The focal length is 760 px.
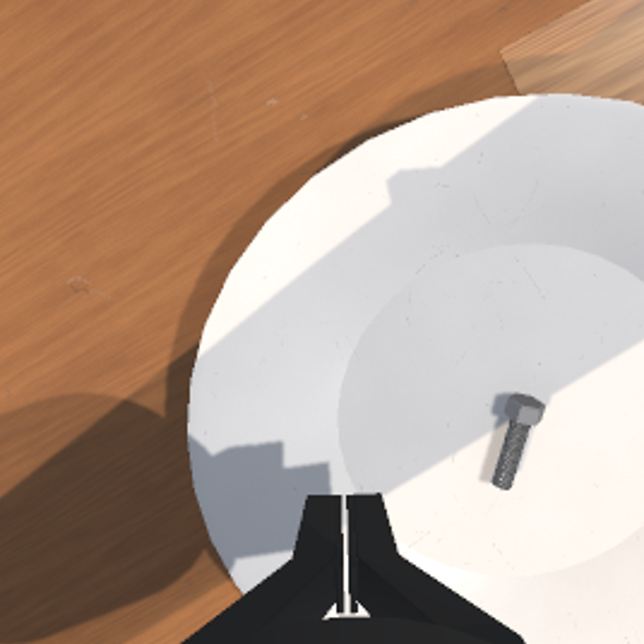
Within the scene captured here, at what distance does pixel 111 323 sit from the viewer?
0.22m

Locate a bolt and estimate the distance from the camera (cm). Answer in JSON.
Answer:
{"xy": [515, 436], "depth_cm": 21.0}

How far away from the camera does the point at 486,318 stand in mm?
207

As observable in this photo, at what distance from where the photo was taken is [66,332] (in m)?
0.22

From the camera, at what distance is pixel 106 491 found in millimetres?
234

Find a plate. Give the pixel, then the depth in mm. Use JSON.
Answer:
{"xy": [582, 313], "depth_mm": 205}

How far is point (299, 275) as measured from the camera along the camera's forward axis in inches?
7.67

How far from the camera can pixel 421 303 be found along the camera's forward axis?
206mm

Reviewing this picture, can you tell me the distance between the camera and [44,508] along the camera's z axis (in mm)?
237

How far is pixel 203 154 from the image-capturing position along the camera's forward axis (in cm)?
20.0
